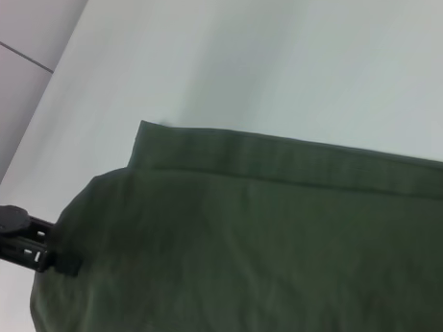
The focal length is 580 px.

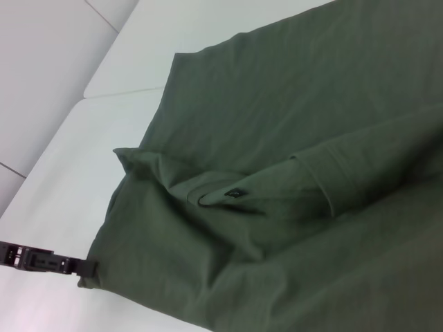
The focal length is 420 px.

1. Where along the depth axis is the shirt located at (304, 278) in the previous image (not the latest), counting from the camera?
35.9cm
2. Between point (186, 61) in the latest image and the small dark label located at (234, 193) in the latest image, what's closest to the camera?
the small dark label located at (234, 193) in the latest image
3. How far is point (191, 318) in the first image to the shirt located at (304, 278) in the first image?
10.0cm
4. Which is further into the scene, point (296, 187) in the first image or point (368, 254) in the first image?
point (296, 187) in the first image
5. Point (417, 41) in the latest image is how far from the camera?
40.4cm
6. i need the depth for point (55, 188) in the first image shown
69.8cm
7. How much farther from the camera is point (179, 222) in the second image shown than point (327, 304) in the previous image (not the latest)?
13.7cm
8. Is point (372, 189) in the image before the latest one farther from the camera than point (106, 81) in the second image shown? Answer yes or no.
no
